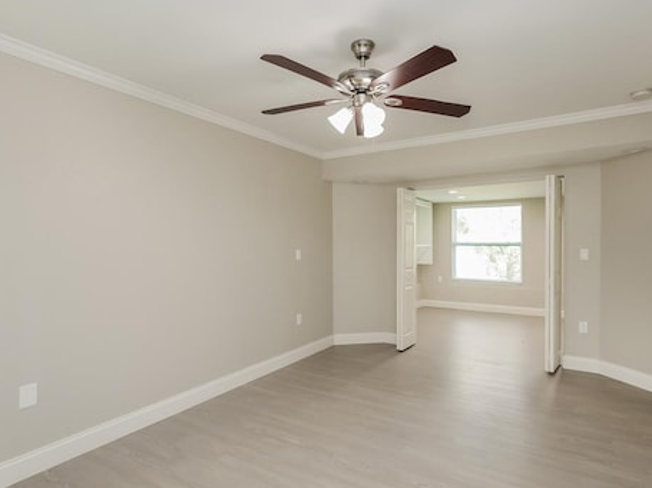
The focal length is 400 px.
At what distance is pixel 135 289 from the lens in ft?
9.85

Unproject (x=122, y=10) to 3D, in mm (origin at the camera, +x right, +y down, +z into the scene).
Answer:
(-1003, -1154, 2115)

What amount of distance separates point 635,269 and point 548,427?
6.07 ft

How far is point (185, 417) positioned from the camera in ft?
10.3

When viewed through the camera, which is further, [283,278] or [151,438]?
[283,278]

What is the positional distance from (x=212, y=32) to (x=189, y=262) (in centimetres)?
180

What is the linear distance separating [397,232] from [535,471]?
307cm

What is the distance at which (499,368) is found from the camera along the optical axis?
4.18 meters

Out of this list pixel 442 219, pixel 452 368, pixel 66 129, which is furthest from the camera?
pixel 442 219

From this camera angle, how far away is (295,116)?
3.63 meters

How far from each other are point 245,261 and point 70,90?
6.18 feet

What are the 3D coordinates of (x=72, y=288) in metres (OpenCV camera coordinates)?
(-1.61, 0.29, 2.65)

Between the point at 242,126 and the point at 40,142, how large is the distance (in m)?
1.69

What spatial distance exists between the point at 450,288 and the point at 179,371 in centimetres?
629

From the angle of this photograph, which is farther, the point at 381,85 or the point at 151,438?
the point at 151,438

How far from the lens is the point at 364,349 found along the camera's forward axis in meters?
4.99

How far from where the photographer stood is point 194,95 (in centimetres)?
318

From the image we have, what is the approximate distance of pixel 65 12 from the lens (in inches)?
84.4

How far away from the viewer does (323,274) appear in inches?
199

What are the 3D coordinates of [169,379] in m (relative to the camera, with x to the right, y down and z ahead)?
(-1.22, 1.08, 3.21)

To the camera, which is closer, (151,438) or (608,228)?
(151,438)

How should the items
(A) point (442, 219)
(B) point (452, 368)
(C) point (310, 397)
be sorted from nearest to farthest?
(C) point (310, 397), (B) point (452, 368), (A) point (442, 219)

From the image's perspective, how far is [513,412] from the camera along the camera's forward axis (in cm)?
304
